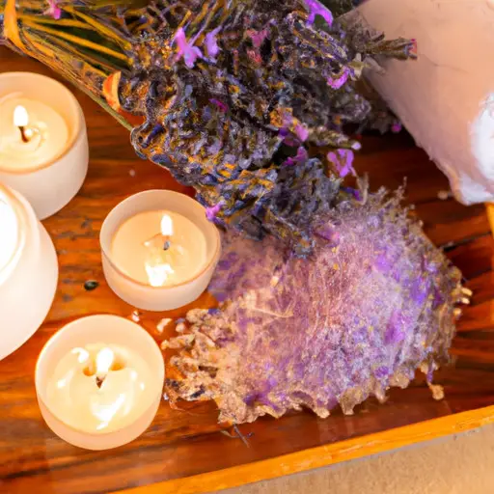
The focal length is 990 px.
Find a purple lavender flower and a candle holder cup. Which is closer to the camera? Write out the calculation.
Purple lavender flower: pixel (186, 49), depth: about 27.2 cm
Candle holder cup: pixel (110, 337), depth: about 30.8 cm
Depths: 27.2 < 30.8
Closer to the camera: purple lavender flower
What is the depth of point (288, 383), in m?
0.310
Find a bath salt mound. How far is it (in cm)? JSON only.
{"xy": [320, 318], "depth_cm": 31.1}
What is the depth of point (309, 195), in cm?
31.2
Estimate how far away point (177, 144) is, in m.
0.284
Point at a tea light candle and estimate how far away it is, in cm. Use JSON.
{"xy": [99, 381], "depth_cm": 30.3}
